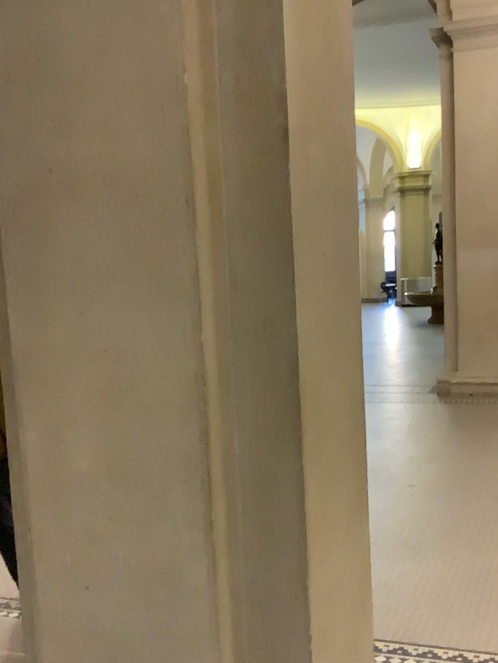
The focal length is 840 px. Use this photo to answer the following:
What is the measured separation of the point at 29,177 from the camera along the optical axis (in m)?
2.09

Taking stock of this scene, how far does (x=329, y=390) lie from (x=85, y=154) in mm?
922

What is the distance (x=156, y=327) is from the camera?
1993 mm

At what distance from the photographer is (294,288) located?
2.08 metres

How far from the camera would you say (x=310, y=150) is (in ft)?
7.47

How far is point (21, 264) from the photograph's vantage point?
2123 millimetres

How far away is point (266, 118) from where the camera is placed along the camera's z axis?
2041 millimetres

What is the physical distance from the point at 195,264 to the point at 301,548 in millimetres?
789

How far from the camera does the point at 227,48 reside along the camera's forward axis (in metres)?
2.07

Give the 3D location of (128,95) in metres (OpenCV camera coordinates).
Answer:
(-0.28, -0.54, 1.96)

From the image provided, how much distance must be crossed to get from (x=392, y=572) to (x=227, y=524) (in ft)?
7.76

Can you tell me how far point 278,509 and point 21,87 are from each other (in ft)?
4.00

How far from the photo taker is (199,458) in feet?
6.70

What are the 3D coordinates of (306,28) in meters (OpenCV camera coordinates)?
(0.15, -0.80, 2.24)

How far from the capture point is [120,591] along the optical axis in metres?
2.11

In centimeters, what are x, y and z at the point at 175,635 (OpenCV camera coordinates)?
(-18, 76, 206)

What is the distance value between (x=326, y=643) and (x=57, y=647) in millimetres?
736

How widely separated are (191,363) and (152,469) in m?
0.28
